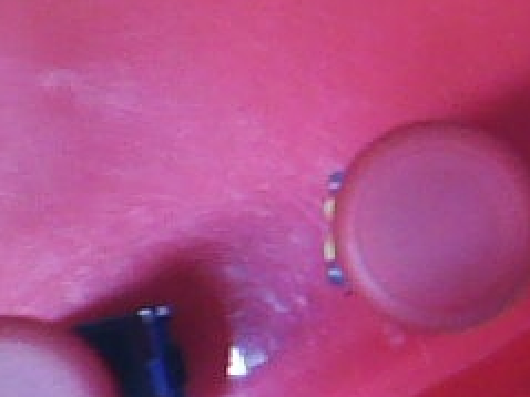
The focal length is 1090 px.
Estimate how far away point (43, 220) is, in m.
0.259
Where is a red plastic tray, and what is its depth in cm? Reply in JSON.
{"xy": [60, 7], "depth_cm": 25.9}
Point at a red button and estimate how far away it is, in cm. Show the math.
Location: (440, 214)
Edges: (439, 125), (439, 329)
Apparent size = 329 - 125 = 204 px
Physical size ≈ 3.5 cm
Depth = focal length × physical size / apparent size = 1090 × 3.5 / 204 = 18.7 cm
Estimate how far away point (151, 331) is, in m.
0.233
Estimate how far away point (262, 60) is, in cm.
26.1
